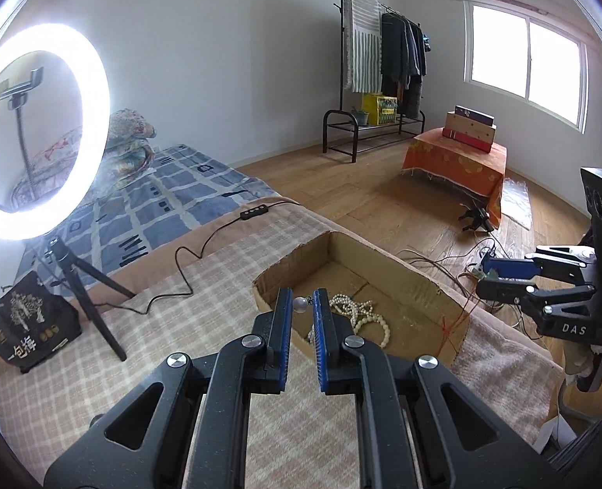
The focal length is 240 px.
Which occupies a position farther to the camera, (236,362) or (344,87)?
(344,87)

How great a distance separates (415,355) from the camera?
0.889ft

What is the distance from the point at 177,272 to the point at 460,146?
173.6 cm

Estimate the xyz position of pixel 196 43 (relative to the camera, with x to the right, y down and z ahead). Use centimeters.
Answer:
(-65.0, -122.6, 98.0)

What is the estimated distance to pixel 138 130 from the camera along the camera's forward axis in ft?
2.301

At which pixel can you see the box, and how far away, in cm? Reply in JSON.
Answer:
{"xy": [409, 276], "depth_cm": 32.1}

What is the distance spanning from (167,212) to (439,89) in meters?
3.221

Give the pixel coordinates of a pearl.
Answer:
(300, 304)

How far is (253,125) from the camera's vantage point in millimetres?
1602

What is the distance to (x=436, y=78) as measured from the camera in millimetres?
2114

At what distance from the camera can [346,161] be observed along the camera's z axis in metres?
1.747

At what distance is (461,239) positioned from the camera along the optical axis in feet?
3.238

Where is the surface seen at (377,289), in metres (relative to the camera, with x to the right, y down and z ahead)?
(0.122, 0.073, 0.366)

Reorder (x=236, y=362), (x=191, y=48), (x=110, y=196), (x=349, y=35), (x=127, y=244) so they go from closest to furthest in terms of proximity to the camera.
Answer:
1. (x=236, y=362)
2. (x=127, y=244)
3. (x=110, y=196)
4. (x=191, y=48)
5. (x=349, y=35)

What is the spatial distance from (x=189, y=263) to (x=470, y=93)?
3.313 meters

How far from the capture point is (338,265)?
40.6 cm

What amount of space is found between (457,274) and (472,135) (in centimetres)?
117.3

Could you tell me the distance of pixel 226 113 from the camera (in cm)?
140.7

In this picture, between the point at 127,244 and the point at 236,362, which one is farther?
the point at 127,244
